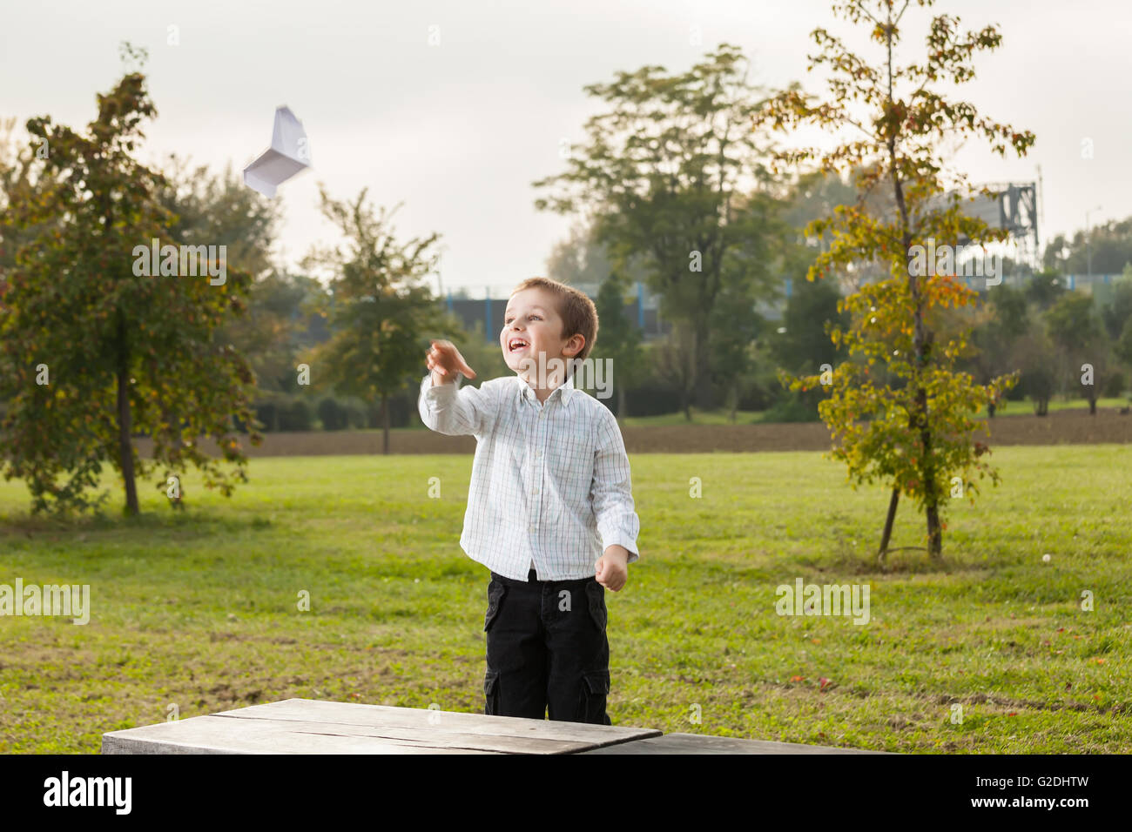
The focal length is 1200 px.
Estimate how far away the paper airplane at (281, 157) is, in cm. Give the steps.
Opposite edges: (300, 120), (260, 194)
Physical size ≈ 22.7 cm
Size in pixels = sqrt((300 - 260)^2 + (194 - 120)^2) = 84 px
Depth = focal length * physical size / size in pixels = 1200 * 22.7 / 84 = 324.3 cm
